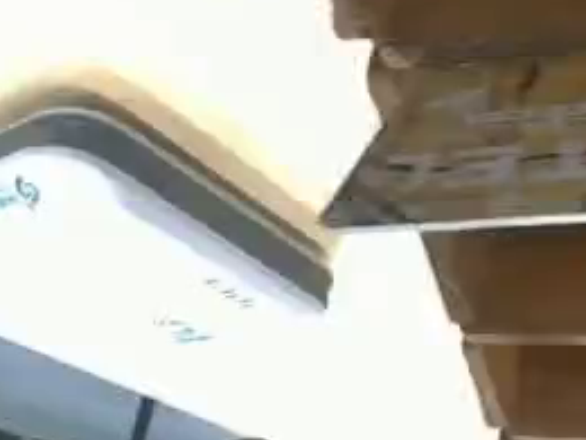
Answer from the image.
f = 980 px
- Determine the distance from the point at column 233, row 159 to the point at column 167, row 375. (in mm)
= 244
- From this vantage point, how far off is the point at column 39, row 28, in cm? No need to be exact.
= 29
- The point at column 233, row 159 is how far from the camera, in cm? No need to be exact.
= 33
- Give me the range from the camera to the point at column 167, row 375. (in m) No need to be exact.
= 0.55
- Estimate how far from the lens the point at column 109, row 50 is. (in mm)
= 295
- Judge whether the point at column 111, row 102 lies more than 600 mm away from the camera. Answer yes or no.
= no
